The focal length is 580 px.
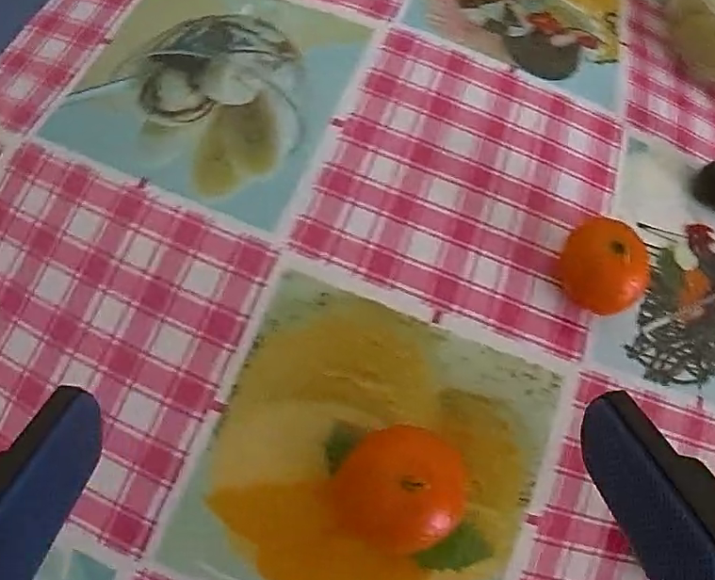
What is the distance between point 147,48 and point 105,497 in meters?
0.193

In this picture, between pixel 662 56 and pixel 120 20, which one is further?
pixel 662 56

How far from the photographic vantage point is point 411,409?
20.1 centimetres

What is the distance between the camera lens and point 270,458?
0.189 m

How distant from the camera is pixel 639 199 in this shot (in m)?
0.244

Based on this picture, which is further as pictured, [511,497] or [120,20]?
[120,20]

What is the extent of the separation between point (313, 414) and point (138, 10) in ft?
0.672

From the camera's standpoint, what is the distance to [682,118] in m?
0.265

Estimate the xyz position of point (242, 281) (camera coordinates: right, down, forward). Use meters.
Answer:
(-0.042, -0.003, 0.208)

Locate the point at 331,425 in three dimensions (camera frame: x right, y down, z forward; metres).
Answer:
(-0.009, 0.047, 0.196)

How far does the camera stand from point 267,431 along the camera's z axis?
19.2 cm

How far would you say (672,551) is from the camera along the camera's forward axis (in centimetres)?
7.4

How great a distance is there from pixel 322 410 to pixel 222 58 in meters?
0.158

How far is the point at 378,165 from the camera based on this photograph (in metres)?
0.232

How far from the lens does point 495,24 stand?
26.6 cm

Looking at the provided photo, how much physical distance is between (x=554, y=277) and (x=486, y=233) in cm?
3.3

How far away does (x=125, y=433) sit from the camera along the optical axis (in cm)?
18.4

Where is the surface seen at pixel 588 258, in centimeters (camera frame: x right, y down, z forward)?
(8.6, -1.0, 20.3)

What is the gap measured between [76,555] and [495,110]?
0.814 ft

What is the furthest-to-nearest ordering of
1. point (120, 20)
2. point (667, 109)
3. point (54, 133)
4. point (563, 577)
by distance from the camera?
point (667, 109) → point (120, 20) → point (54, 133) → point (563, 577)

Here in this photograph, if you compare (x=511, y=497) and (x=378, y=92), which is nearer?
(x=511, y=497)

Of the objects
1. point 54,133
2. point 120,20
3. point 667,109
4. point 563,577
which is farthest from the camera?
point 667,109

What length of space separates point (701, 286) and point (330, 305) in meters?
0.171
